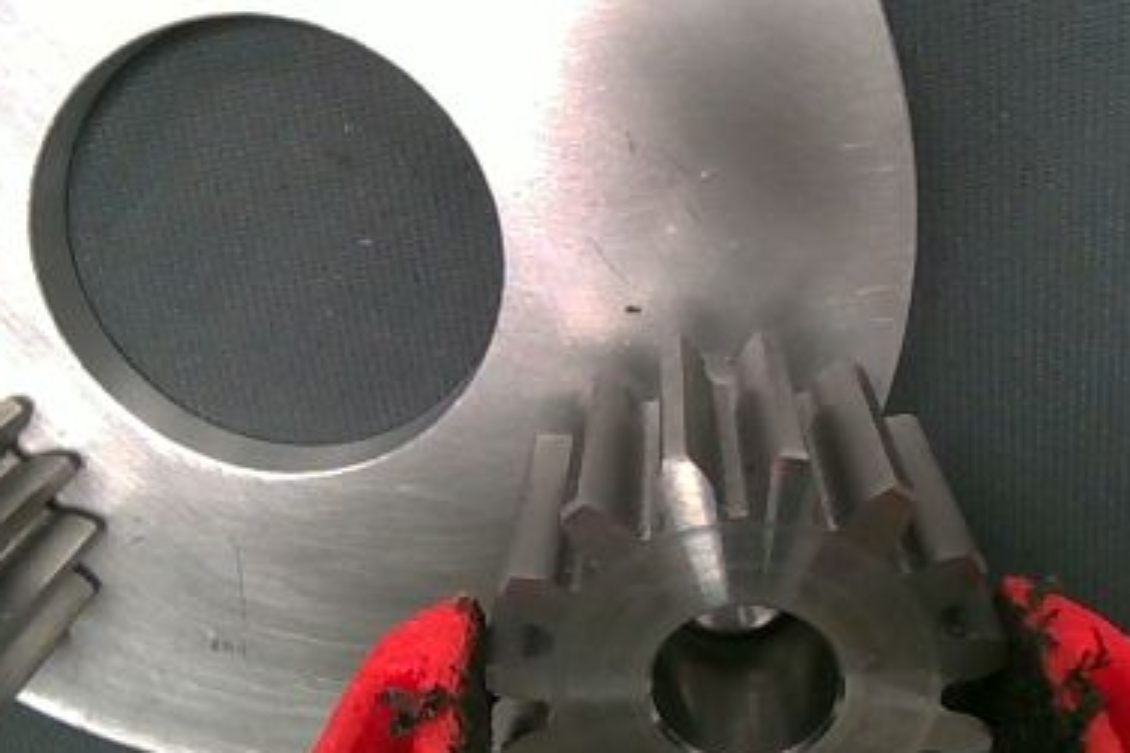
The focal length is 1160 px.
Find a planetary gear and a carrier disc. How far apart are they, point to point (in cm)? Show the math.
Planetary gear: pixel (735, 649), depth ≈ 10.0 cm
Carrier disc: pixel (660, 7), depth ≈ 11.2 cm
Difference in the image plane ≈ 5.9 cm
Depth difference = 11.2 - 10.0 = 1.2 cm
Straight-line distance = sqrt(difference in the image plane^2 + depth difference^2) = sqrt(5.9^2 + 1.2^2) = 6.0 cm
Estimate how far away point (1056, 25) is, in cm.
11.9
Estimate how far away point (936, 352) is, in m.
0.131
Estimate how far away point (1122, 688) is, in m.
0.079
